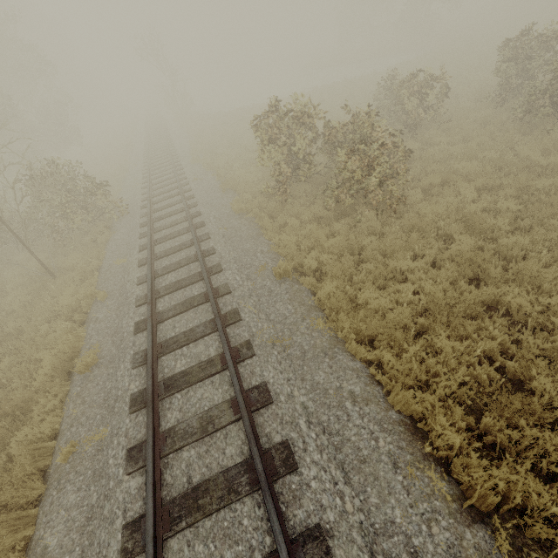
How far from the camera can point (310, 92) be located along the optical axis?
26.3 metres

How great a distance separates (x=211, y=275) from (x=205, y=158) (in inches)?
496

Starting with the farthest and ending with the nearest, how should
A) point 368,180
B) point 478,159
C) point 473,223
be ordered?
point 478,159, point 368,180, point 473,223

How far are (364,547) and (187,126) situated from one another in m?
32.7

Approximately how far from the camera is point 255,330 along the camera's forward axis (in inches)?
233

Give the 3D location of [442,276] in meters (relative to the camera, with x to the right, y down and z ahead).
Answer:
(3.64, -0.05, 6.21)

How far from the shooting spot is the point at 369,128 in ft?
28.6

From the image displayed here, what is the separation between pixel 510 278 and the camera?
6.00 m

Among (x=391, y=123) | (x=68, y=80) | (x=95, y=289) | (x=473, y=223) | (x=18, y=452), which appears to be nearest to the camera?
(x=18, y=452)

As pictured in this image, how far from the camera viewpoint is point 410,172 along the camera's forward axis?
10258mm

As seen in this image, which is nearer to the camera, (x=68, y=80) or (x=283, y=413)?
(x=283, y=413)

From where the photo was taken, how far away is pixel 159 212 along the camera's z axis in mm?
12172

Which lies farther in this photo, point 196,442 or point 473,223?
point 473,223

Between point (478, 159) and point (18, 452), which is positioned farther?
point (478, 159)

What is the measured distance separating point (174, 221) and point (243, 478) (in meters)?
9.41

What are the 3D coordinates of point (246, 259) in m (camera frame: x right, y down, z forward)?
(-0.96, -0.58, 8.22)

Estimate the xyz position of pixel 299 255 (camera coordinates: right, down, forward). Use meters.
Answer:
(0.60, -0.67, 8.12)

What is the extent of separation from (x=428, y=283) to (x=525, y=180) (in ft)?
15.2

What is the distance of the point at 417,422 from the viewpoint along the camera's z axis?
176 inches

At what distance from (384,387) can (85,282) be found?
9845 millimetres

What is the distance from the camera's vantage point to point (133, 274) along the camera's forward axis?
28.8 ft
